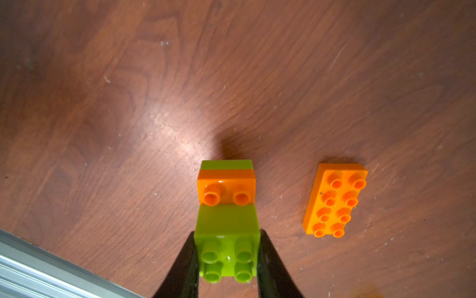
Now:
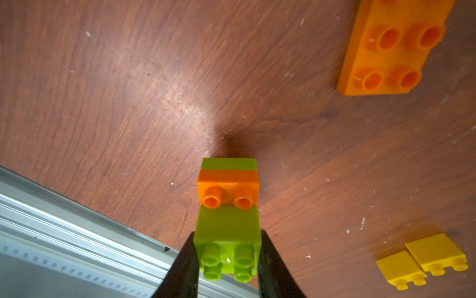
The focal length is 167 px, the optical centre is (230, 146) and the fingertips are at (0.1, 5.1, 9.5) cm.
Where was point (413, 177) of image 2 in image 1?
[357, 267]
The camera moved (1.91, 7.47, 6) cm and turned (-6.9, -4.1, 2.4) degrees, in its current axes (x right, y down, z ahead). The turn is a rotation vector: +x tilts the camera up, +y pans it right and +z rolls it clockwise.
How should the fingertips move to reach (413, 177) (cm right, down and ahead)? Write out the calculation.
Match in image 1: (357, 267)
Lens distortion: small, but non-square pixels can throw off triangulation
Depth by eye ≈ 12.7 cm
Right of the camera ≈ 14.0 cm
Down from the camera ≈ 2.2 cm
From the fingertips = (right, down, depth) − fingertips = (14.0, 2.2, 12.7) − (0.1, 5.1, 9.5) = (13.9, -2.9, 3.2) cm
If I closed now, would that point be between the fingertips? no
